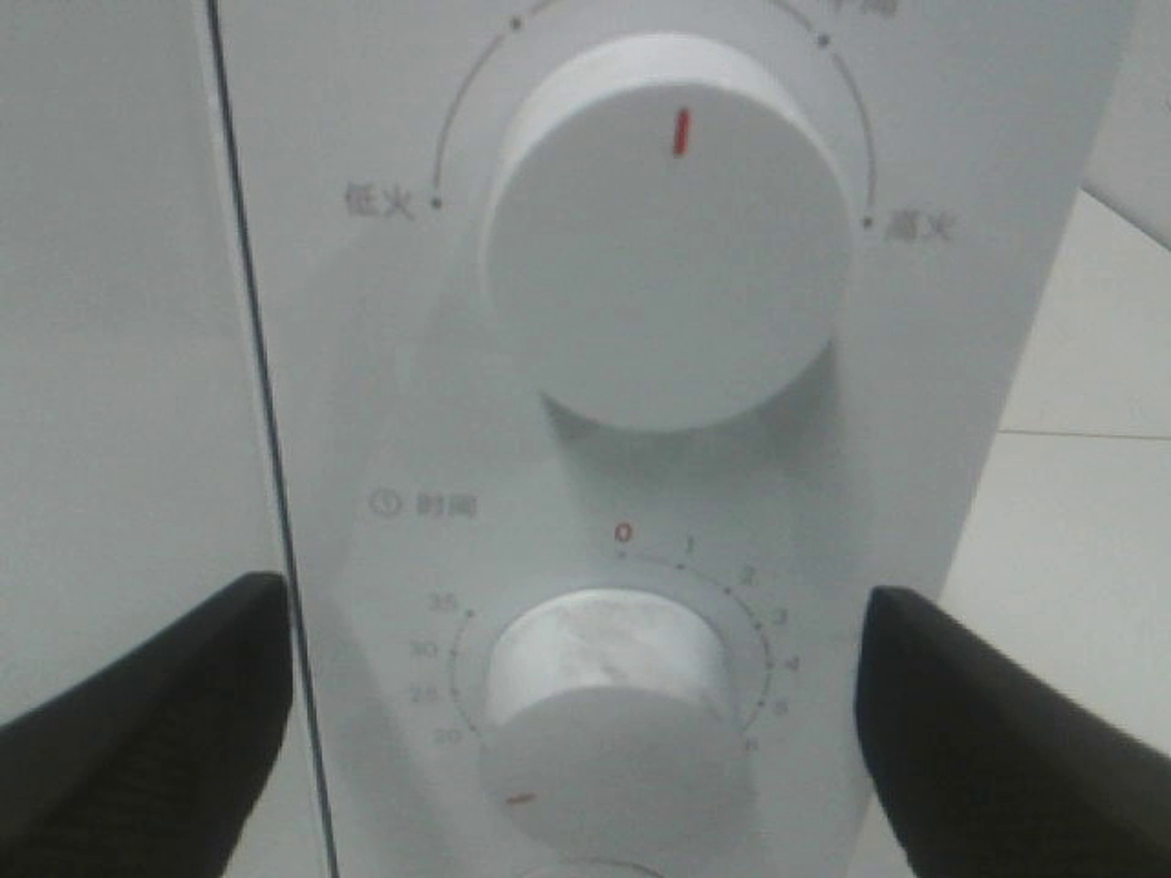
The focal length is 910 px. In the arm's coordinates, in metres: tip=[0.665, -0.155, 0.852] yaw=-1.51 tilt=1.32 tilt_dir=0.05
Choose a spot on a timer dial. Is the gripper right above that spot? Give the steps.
Timer dial: pixel (613, 703)
Spot straight below the gripper: (586, 642)
Error right in the picture ≈ 0.004 m
Error up in the picture ≈ -0.005 m
Picture right, in the arm's axes = (cos(yaw), sin(yaw)) = (cos(-1.51), sin(-1.51)) = (0.061, -0.998)
Picture up, in the arm's axes = (-sin(yaw), cos(yaw)) = (0.998, 0.061)
Move = error right * picture right + error up * picture up = 0.004 * (0.061, -0.998) + (-0.005) * (0.998, 0.061) = (-0.005, -0.004) m
Goal = tip + move = (0.665, -0.155) + (-0.005, -0.004) = (0.660, -0.159) m
Distance to move = sqrt((-0.005)^2 + (-0.004)^2) = 0.006 m
Lined up (within 0.02 m)? 0.006 < 0.02, so yes
